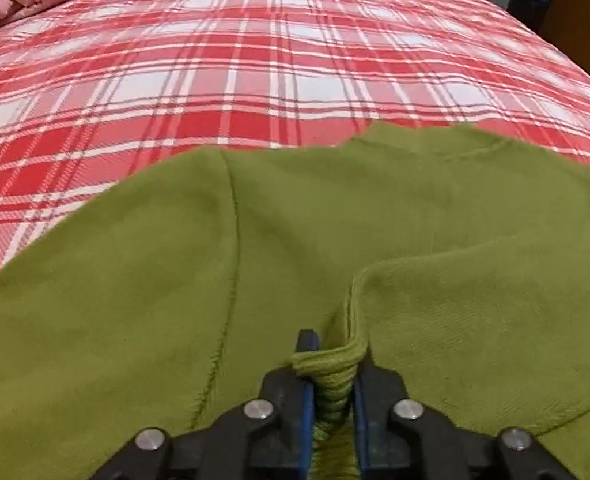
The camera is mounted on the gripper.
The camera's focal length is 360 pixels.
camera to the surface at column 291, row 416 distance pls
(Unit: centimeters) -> 8 centimeters.
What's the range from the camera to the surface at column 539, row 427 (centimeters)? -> 11 centimeters.
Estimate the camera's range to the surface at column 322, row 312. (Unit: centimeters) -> 15 centimeters.
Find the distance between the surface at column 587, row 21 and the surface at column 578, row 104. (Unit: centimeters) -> 235 centimeters.
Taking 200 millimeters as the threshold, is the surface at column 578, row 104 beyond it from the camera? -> Yes.
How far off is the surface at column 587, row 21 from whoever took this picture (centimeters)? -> 149 centimeters.
